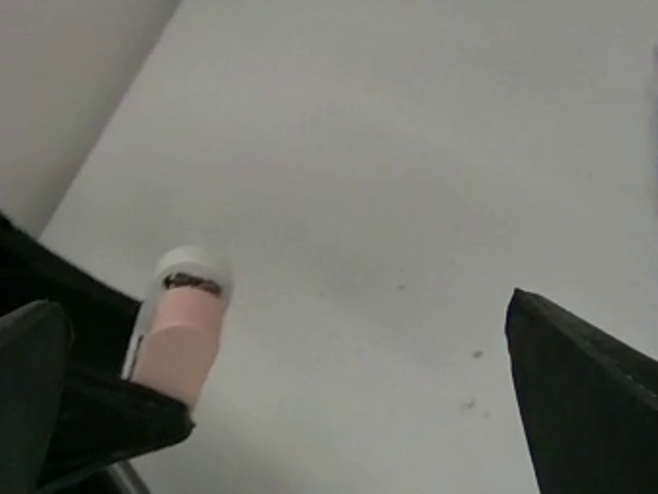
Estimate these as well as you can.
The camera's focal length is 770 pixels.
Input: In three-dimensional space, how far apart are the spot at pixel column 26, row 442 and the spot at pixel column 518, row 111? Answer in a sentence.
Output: The straight-line distance between the spot at pixel column 26, row 442 and the spot at pixel column 518, row 111 is 0.382 metres.
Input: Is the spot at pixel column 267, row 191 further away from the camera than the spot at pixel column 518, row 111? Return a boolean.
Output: True
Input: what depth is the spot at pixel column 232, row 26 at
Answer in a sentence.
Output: Looking through the camera, the spot at pixel column 232, row 26 is about 0.704 metres away.
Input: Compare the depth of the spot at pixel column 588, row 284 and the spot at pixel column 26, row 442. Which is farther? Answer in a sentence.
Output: Depth comparison of the spot at pixel column 588, row 284 and the spot at pixel column 26, row 442: the farther is the spot at pixel column 588, row 284.
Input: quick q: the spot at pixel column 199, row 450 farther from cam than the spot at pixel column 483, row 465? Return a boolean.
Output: True
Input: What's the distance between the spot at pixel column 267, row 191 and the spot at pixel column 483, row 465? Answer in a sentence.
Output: The distance from the spot at pixel column 267, row 191 to the spot at pixel column 483, row 465 is 0.274 metres.
